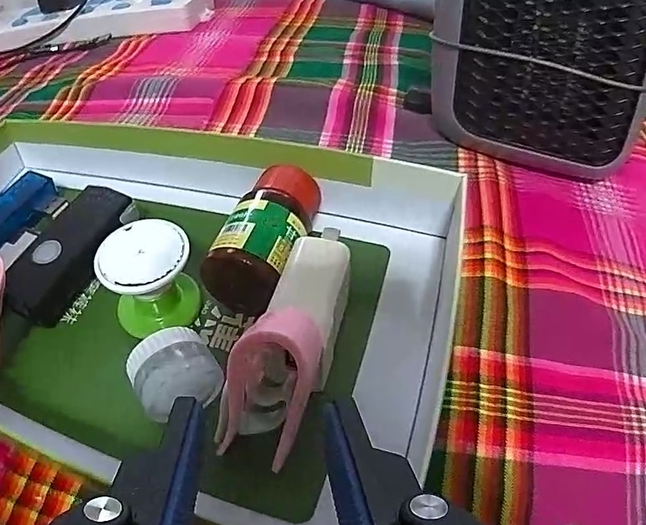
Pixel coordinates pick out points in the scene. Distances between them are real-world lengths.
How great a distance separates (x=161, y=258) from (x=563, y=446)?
15.3cm

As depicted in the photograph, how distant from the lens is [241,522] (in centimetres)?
13.2

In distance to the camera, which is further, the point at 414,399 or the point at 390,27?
the point at 390,27

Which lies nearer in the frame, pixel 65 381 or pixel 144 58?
pixel 65 381

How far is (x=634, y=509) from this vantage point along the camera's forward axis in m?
0.133

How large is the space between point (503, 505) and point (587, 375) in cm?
6.4

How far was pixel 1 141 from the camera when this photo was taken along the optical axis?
0.230 metres

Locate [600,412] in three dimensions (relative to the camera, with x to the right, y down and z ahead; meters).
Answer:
(0.104, 0.053, 0.158)

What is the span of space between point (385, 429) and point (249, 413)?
0.153ft

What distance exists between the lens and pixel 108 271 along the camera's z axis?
0.515 feet

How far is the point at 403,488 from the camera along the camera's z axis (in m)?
0.085

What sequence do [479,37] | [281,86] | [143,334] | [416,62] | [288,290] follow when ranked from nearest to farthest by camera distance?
[288,290] → [143,334] → [479,37] → [281,86] → [416,62]

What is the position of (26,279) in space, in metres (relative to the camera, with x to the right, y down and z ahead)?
(-0.113, 0.005, 0.167)

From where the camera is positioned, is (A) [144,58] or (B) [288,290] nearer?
(B) [288,290]

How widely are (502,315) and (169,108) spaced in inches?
8.97

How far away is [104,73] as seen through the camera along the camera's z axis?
1.106 ft

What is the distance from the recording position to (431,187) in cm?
19.8

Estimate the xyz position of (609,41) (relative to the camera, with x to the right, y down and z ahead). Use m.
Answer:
(0.135, -0.102, 0.187)

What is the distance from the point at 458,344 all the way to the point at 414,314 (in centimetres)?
2.1

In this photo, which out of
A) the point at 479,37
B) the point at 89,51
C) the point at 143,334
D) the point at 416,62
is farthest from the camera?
the point at 89,51

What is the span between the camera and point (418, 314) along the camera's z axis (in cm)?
18.7

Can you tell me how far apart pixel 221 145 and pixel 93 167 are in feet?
0.264

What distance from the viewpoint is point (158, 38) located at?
15.12 inches
